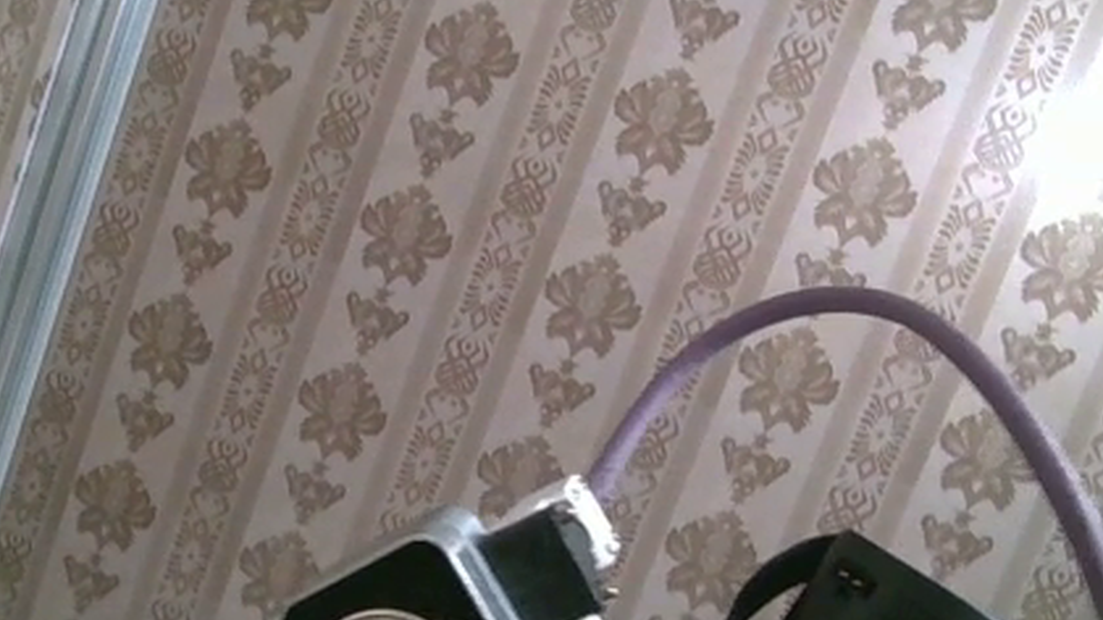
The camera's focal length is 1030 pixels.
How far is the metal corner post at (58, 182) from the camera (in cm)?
70.9
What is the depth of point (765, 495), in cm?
69.9
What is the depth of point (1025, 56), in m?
0.657
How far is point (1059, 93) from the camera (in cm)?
65.5
